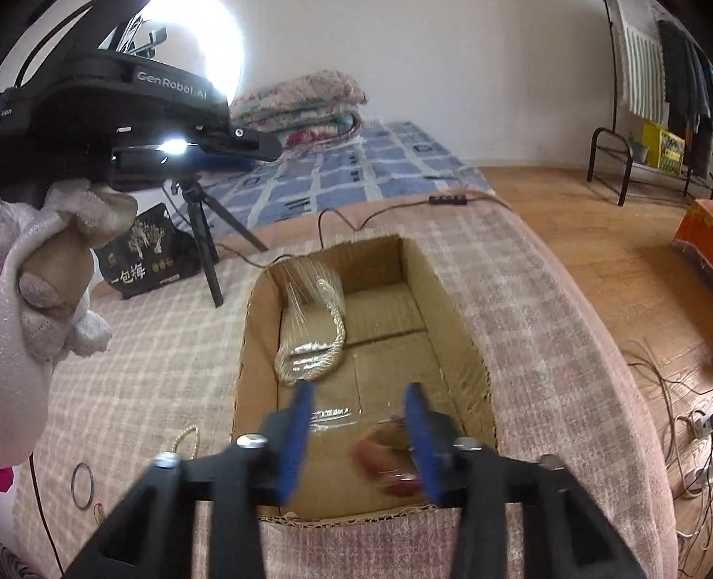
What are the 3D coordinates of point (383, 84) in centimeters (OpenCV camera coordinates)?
(13.9, -105.5, 121.6)

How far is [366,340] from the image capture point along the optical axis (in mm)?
285

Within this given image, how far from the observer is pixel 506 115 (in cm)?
127.5

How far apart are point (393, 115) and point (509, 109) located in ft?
2.242

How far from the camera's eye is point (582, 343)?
0.727ft

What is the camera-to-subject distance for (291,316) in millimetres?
331

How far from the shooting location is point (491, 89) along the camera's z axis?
118.5 centimetres

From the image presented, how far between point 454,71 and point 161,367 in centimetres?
168.4

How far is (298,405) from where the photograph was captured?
0.098 meters

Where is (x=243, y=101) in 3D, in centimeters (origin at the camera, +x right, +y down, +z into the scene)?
(-41.2, -70.3, 85.1)

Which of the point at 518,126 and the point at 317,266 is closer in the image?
the point at 317,266

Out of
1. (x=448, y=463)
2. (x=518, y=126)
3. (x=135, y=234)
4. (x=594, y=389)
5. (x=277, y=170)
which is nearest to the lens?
(x=448, y=463)

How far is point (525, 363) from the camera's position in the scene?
0.231m

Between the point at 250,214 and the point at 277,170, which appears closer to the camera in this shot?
the point at 250,214

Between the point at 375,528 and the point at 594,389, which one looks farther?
the point at 594,389

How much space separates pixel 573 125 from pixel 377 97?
124.5 cm

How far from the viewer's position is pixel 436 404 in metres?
0.220

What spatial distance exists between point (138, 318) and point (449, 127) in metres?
1.612

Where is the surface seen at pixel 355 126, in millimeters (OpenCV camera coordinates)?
(-3, -613, 969)

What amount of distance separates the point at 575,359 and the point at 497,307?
0.104 meters

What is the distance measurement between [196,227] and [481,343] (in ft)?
1.292

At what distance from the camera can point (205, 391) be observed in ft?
0.909

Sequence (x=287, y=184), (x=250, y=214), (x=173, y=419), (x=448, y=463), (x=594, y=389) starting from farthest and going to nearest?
(x=287, y=184)
(x=250, y=214)
(x=173, y=419)
(x=594, y=389)
(x=448, y=463)
